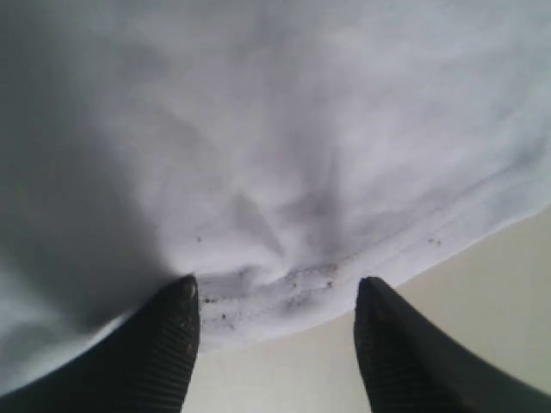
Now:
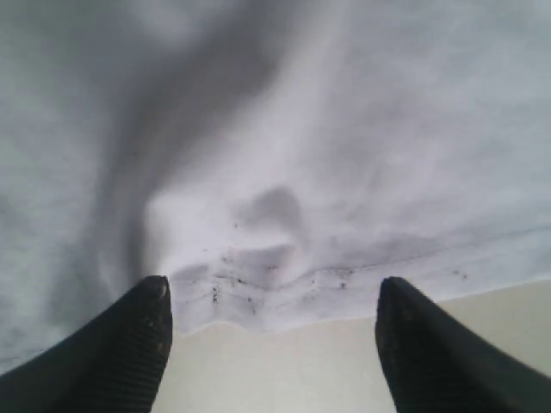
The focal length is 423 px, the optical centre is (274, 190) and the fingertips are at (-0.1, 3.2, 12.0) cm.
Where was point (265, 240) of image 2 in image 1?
[232, 249]
